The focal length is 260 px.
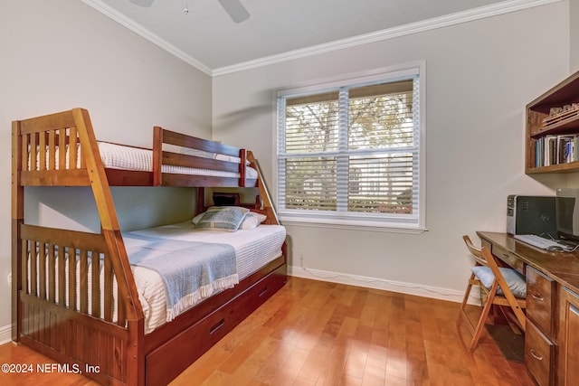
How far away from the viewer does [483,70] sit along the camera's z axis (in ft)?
7.36

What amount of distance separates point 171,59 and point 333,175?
2241 mm

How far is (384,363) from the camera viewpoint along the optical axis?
1540mm

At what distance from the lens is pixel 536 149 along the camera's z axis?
6.61 feet

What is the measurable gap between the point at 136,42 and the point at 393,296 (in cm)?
353

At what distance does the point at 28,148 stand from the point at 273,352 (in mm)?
2094

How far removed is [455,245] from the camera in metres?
2.38

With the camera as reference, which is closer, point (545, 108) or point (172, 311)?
point (172, 311)

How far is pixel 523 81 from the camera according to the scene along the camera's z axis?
2.13m

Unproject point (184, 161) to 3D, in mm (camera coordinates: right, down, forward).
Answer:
(-780, -234, 1892)

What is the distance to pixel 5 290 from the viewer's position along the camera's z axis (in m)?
1.73

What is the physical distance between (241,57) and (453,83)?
2291 mm

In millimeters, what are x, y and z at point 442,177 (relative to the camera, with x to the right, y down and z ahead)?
(1434, -144, 2389)

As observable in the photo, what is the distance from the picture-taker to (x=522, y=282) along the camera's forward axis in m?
1.61

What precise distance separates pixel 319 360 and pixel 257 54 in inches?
121

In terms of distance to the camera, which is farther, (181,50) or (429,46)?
(181,50)

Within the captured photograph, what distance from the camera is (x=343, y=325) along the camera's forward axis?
6.44ft

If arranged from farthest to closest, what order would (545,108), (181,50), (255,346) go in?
(181,50) → (545,108) → (255,346)

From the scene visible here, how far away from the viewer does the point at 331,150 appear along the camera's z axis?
2.92 metres

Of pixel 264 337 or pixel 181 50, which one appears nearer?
pixel 264 337

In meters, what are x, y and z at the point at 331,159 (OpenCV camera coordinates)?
(0.48, -0.38, 2.92)

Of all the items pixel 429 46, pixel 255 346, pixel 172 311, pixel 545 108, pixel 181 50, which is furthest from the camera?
pixel 181 50

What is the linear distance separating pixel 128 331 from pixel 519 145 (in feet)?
10.0
